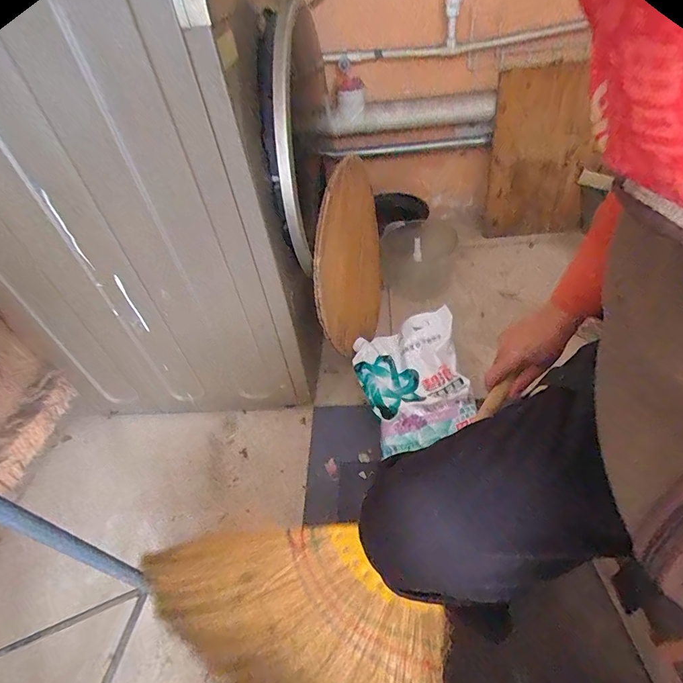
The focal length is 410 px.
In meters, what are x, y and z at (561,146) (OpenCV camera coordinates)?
(0.644, -0.566, 1.214)

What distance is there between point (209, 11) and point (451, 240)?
105.7cm

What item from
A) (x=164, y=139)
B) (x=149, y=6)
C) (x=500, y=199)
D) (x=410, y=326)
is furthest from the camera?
(x=500, y=199)

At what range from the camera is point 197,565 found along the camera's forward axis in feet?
1.77

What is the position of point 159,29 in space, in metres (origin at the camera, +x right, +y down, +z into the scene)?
(-0.221, -0.380, 0.532)

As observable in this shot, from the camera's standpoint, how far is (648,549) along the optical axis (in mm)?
238

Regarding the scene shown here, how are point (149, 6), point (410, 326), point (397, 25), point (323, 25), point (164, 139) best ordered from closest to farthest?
point (149, 6) < point (164, 139) < point (410, 326) < point (323, 25) < point (397, 25)

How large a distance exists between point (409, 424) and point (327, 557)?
1.124 ft

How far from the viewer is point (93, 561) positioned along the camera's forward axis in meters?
0.50

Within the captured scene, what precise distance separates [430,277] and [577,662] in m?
0.98

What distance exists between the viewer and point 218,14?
1.612ft

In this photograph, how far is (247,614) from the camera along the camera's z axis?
1.657ft

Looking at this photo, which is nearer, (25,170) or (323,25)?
(25,170)

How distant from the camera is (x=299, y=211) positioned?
0.69 metres

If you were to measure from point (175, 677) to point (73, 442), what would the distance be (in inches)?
23.69

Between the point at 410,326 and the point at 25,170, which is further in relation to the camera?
the point at 410,326

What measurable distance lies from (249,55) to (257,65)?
1.11 inches

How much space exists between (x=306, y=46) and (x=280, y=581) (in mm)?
962

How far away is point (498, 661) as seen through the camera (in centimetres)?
58.8

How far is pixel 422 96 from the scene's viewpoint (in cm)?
120.6

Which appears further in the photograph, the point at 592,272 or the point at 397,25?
the point at 397,25

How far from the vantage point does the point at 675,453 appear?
219 millimetres

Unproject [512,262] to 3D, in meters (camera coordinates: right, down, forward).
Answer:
(0.531, -0.242, 1.273)
